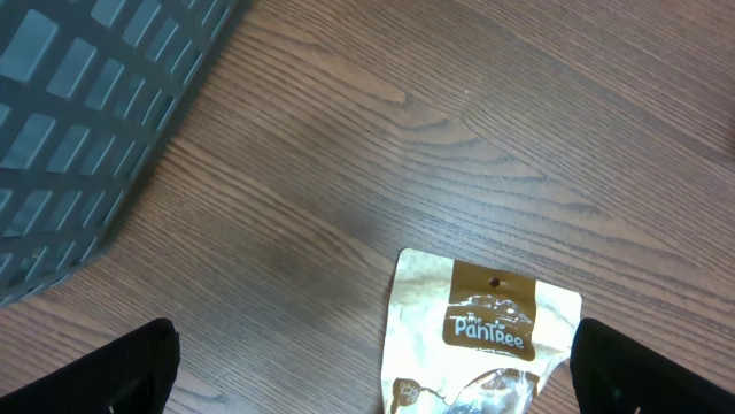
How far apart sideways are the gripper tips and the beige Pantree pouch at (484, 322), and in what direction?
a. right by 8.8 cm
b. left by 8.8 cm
a

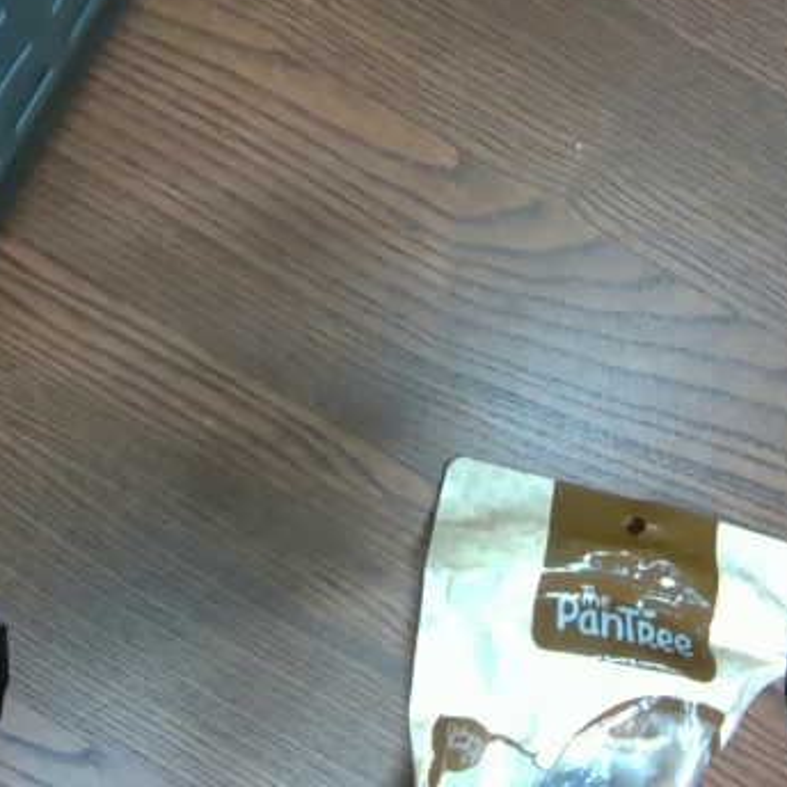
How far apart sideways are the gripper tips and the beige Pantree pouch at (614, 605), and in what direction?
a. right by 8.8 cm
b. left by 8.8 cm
a

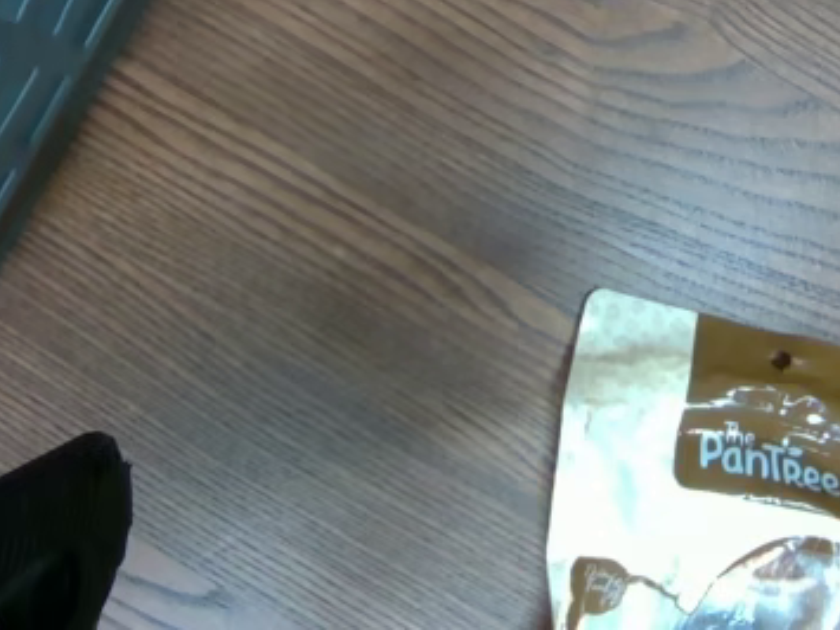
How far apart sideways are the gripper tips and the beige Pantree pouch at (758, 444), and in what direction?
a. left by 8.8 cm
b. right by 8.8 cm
b

